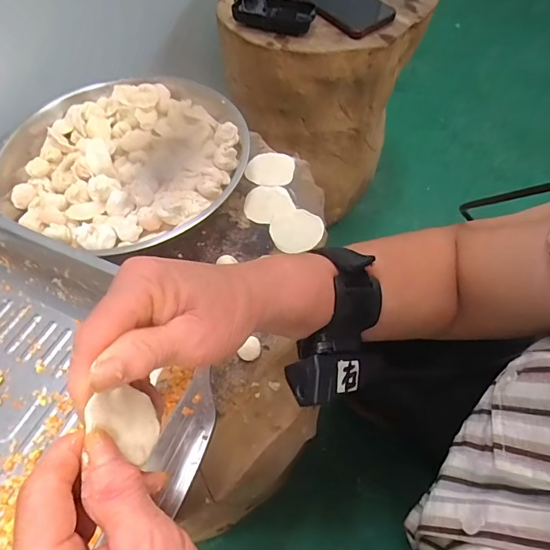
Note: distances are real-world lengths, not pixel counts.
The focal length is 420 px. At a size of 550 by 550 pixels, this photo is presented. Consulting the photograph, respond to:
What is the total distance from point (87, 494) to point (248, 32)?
0.62m

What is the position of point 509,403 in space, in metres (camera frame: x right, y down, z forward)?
(0.138, 0.076, 0.247)

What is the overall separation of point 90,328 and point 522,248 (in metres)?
0.25

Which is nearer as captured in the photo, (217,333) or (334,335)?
(217,333)

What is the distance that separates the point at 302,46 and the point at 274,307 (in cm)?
49.6

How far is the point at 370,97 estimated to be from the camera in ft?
2.32

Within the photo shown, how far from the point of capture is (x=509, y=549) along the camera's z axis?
223 millimetres

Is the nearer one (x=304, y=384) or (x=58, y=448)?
(x=58, y=448)

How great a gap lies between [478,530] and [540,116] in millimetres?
1377

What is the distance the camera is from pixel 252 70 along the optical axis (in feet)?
2.07

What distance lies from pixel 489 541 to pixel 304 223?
1.002 ft

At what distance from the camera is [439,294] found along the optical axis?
11.68 inches

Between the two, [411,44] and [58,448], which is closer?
[58,448]

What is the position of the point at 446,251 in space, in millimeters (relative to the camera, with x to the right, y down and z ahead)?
(126, -17, 308)

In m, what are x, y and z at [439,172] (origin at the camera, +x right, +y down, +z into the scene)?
(0.425, -0.266, 1.082)

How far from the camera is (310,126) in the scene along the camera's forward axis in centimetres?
70.5

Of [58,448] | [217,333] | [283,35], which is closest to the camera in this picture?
[58,448]

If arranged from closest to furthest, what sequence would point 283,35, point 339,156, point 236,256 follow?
point 236,256
point 283,35
point 339,156

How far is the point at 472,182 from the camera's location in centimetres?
114.6

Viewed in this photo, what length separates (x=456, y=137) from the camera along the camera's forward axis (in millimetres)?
1146

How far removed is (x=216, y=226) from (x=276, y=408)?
20.2cm

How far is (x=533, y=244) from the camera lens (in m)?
0.25

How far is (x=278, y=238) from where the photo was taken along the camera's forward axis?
16.95 inches
